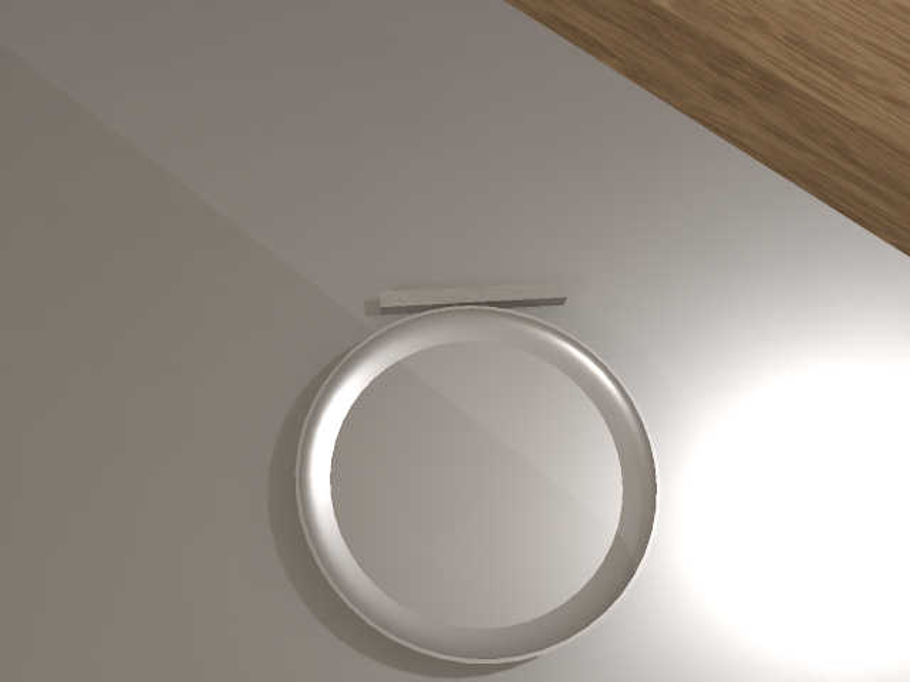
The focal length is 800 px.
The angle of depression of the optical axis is 64°.
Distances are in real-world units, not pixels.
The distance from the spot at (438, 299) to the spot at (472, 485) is 12 centimeters.
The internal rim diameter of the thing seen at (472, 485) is 20 centimeters.
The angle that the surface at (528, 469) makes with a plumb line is 90°.
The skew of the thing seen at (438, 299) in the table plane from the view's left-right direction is 6°.
